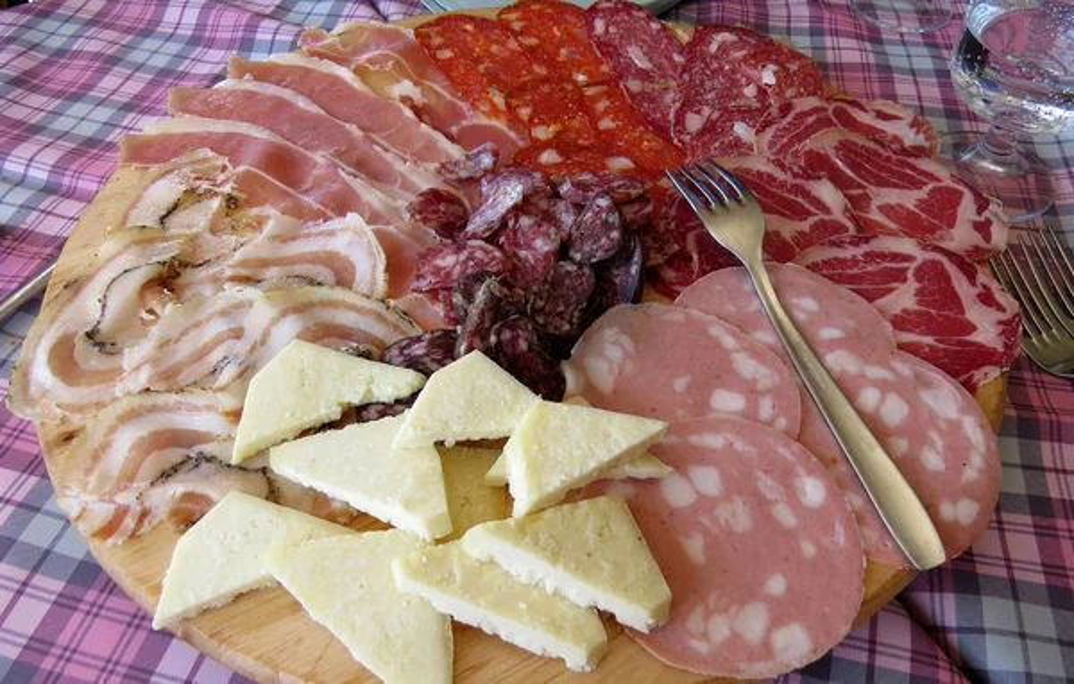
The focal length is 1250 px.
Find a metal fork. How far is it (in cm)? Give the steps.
Position in the image: (835, 405)
Opposite edges: (695, 165), (931, 566)
Size in pixels = sqrt((931 - 695)**2 + (566 - 165)**2) = 465 px
True size ~ 17.5 cm
Depth = focal length * true size / size in pixels = 1250 * 17.5 / 465 = 47.0 cm
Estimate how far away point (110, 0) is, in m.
0.780
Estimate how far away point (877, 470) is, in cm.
44.7
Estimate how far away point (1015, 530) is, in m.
0.494
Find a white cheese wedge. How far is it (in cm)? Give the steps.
Position in the image: (503, 606)
Opposite edges: (396, 559), (605, 650)
Size in pixels = sqrt((605 - 396)**2 + (650 - 559)**2) = 228 px
True size ~ 7.4 cm
Depth = focal length * true size / size in pixels = 1250 * 7.4 / 228 = 40.6 cm
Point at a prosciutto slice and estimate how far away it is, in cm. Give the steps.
Position in the image: (264, 160)
Opposite edges: (124, 138), (400, 206)
Size in pixels = sqrt((400 - 124)**2 + (206 - 138)**2) = 284 px
True size ~ 13.0 cm
Depth = focal length * true size / size in pixels = 1250 * 13.0 / 284 = 57.2 cm
